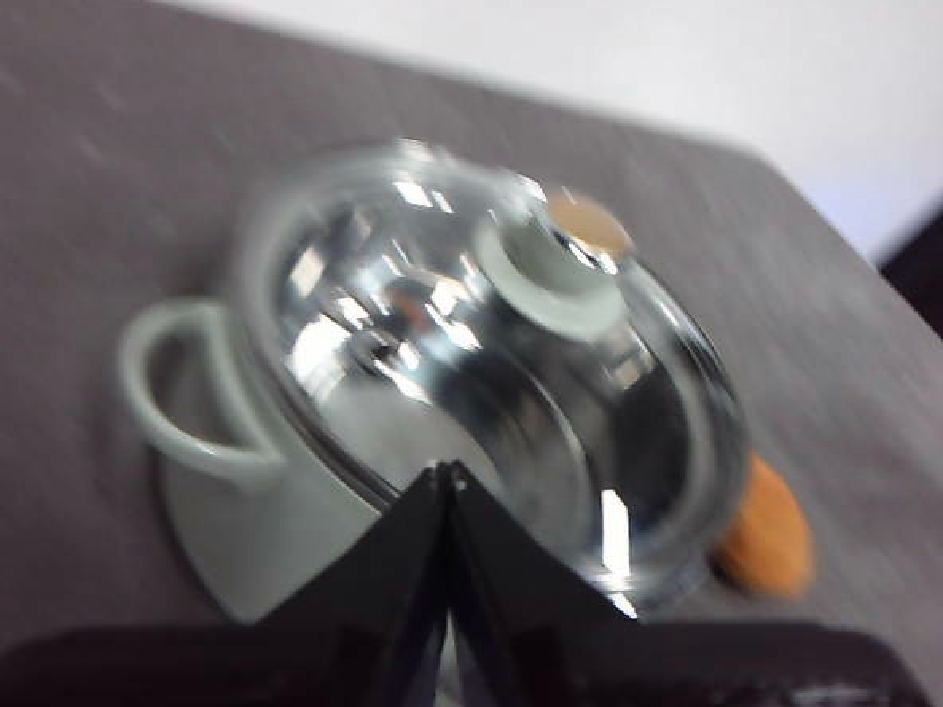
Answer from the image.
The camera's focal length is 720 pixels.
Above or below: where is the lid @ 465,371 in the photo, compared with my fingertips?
Above.

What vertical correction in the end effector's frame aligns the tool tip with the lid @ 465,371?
Down by 0.097 m.

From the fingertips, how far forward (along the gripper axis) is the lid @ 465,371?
0.283 m.

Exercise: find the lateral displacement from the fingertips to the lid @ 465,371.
Right by 0.012 m.

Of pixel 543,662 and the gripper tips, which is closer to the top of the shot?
The gripper tips.

